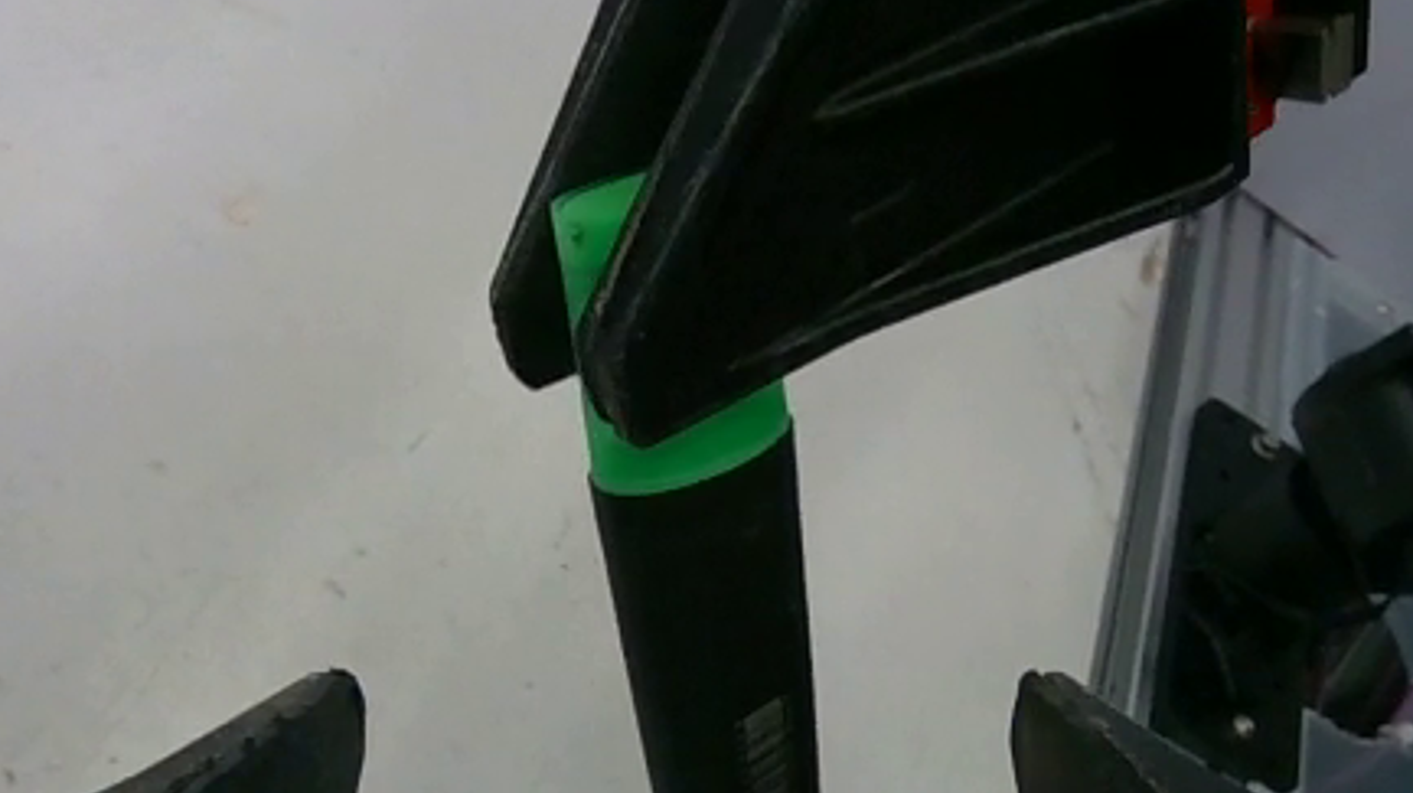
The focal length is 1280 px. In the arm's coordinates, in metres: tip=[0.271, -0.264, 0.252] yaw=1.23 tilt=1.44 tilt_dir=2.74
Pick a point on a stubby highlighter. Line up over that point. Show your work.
Stubby highlighter: pixel (719, 628)
Going straight down, the gripper lands at: (674, 710)
Error right in the picture ≈ 0.003 m
Error up in the picture ≈ 0.009 m
Picture right, in the arm's axes = (cos(yaw), sin(yaw)) = (cos(1.23), sin(1.23)) = (0.334, 0.942)
Picture up, in the arm's axes = (-sin(yaw), cos(yaw)) = (-0.942, 0.334)
Move = error right * picture right + error up * picture up = 0.003 * (0.334, 0.942) + 0.009 * (-0.942, 0.334) = (-0.007, 0.006) m
New position = tip + move = (0.271, -0.264) + (-0.007, 0.006) = (0.264, -0.258) m
Distance to move = sqrt((-0.007)^2 + 0.006^2) = 0.009 m
Lined up before the move (within 0.02 m)? 0.009 < 0.02, so yes
